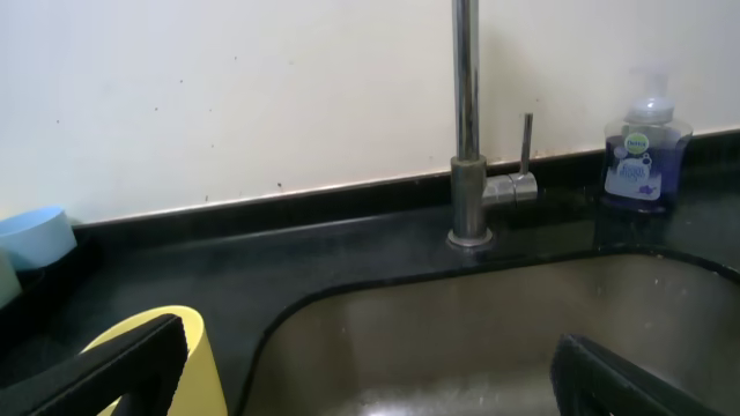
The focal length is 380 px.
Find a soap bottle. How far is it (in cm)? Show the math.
Pixel: (649, 136)
Edge pixels: (629, 209), (663, 71)
Span in pixels = √((663 - 629)² + (209 - 71)²) = 142 px
Actual span ≈ 15.8 cm
Depth = focal length · actual span / span in pixels = 380 · 15.8 / 142 = 42.3 cm
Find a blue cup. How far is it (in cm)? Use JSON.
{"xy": [37, 236], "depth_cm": 43.0}
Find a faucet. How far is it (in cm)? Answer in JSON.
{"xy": [479, 192], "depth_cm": 40.3}
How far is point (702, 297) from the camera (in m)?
0.354
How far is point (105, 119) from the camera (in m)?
0.457
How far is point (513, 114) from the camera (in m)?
0.477
